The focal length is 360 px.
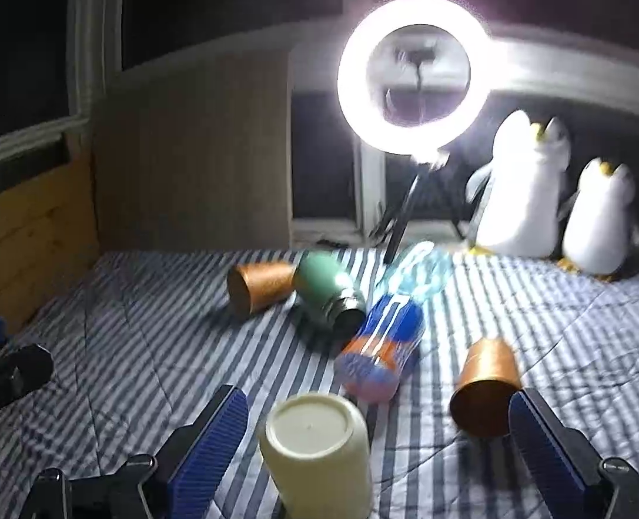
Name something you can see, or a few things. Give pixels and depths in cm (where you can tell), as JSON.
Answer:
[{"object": "green bottle", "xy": [331, 291], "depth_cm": 44.4}, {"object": "striped bedspread", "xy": [611, 353], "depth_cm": 33.4}, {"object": "cream cup", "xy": [317, 462], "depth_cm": 19.5}, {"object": "ring light", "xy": [414, 80]}, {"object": "clear bottle", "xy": [420, 274]}]

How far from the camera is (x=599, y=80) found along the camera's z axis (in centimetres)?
48.9

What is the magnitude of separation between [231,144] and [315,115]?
0.192m

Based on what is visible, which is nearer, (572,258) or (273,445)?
(273,445)

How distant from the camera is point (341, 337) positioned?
459 millimetres

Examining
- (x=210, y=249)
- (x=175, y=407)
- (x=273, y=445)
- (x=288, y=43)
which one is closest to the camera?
(x=273, y=445)

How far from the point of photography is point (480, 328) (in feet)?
1.423

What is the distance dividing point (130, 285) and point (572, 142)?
0.959 metres

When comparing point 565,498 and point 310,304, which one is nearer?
point 565,498

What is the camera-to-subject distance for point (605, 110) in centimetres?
54.8

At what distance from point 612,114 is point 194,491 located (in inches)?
34.93

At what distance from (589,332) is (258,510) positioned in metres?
0.449

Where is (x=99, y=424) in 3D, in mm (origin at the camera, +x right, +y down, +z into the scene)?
(-271, 184, 341)

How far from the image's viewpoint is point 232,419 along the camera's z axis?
0.104 metres

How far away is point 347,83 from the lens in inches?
19.59

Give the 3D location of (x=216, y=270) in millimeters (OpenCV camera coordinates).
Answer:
(-199, 19, 678)

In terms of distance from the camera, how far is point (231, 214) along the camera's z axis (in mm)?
734

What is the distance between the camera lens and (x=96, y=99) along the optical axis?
0.792 meters
